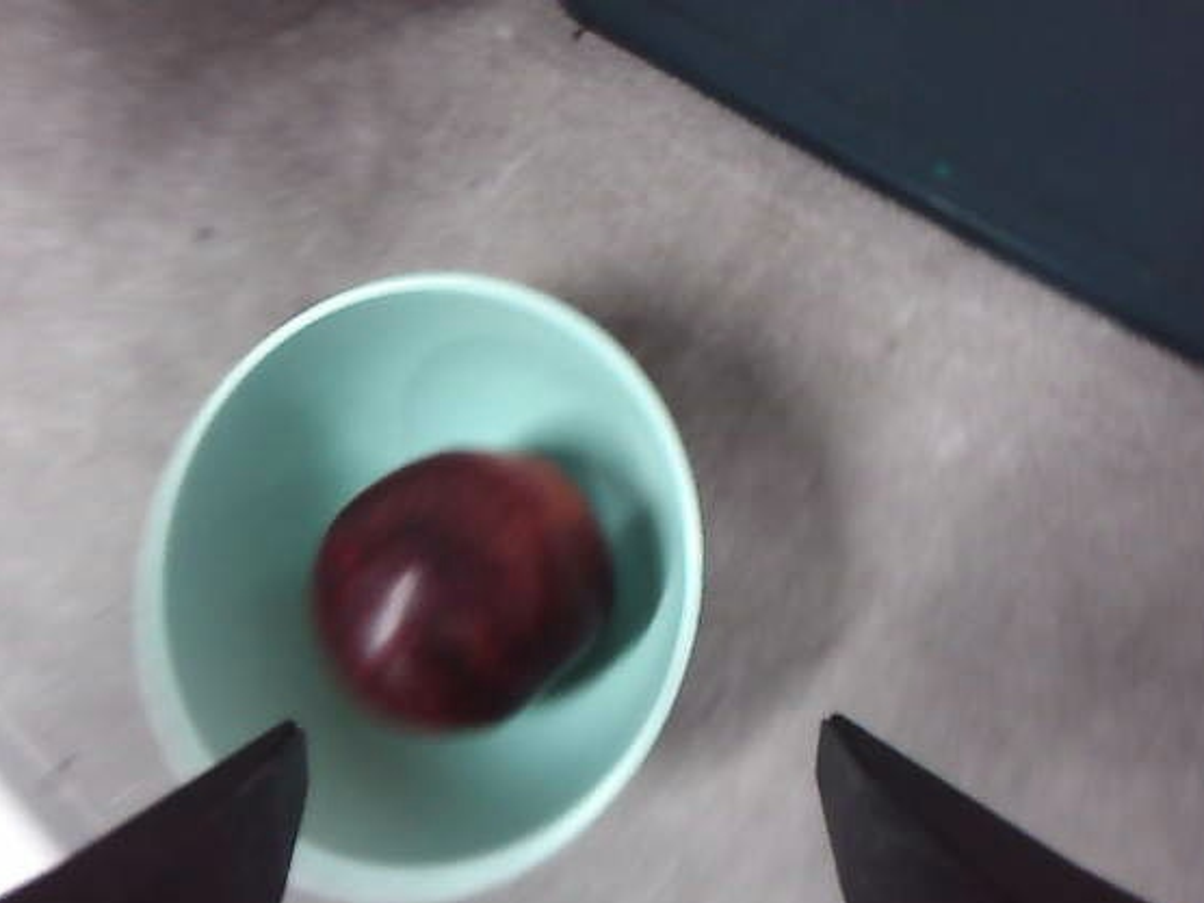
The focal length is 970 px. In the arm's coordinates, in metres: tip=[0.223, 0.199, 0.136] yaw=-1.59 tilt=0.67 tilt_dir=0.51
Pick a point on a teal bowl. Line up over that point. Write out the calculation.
Teal bowl: at (401, 369)
Spot straight below the gripper: (737, 737)
Offset right in the picture: about -0.062 m
Offset up in the picture: about 0.078 m
Picture right, in the arm's axes = (cos(yaw), sin(yaw)) = (cos(-1.59), sin(-1.59)) = (-0.019, -1.000)
Picture up, in the arm's axes = (-sin(yaw), cos(yaw)) = (1.000, -0.019)
Move = offset right * picture right + offset up * picture up = -0.062 * (-0.019, -1.000) + 0.078 * (1.000, -0.019) = (0.079, 0.061) m
Target = tip + move = (0.223, 0.199) + (0.079, 0.061) = (0.302, 0.260) m
Length of the move = sqrt(0.079^2 + 0.061^2) = 0.100 m
Lined up before the move (within 0.02 m)? 0.100 >= 0.02, so no
